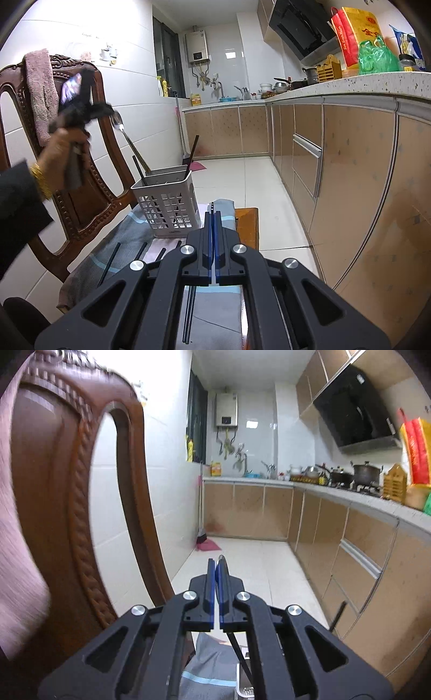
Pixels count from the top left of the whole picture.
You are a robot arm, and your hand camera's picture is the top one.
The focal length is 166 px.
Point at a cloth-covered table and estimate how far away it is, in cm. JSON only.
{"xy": [129, 237], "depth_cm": 41.2}
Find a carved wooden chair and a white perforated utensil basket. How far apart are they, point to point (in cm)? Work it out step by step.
Carved wooden chair: pixel (90, 174), depth ≈ 36.4 cm
White perforated utensil basket: pixel (168, 205), depth ≈ 36.4 cm
Offset in the image plane ≈ 24.5 cm
Depth offset = 36.4 − 36.4 = 0.0 cm
Total distance = √(offset in the image plane² + depth offset²) = √(24.5² + 0.0²) = 24.5 cm
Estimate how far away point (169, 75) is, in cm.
201.8
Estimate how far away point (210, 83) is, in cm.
242.0
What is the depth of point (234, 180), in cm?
166.3
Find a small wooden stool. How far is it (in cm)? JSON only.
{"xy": [246, 223], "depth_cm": 41.5}
